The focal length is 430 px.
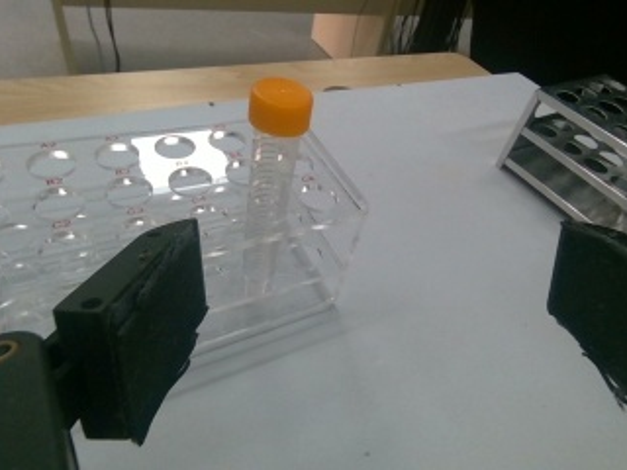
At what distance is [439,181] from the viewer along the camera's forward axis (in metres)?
0.331

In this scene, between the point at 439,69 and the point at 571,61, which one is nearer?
the point at 439,69

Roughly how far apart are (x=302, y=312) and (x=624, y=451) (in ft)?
0.562

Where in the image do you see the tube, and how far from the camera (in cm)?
(275,165), 15.0 cm

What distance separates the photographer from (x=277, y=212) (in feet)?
0.550

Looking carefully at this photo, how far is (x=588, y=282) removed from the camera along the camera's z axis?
8.6 cm

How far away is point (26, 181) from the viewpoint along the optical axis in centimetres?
16.2

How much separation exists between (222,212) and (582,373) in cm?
21.2

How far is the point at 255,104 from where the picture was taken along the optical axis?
5.37 inches

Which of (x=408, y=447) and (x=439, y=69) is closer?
(x=408, y=447)

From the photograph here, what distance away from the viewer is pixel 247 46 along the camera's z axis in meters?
2.037

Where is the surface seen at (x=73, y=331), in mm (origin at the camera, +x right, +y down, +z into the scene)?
(-36, 15, 65)

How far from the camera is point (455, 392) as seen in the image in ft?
0.679

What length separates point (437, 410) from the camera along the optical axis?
19.9 cm

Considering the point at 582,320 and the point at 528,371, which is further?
the point at 528,371

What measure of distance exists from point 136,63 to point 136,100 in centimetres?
157.8

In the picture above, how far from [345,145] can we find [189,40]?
1.921m

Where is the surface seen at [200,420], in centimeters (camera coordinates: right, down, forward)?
(-4.7, 7.8, 18.0)
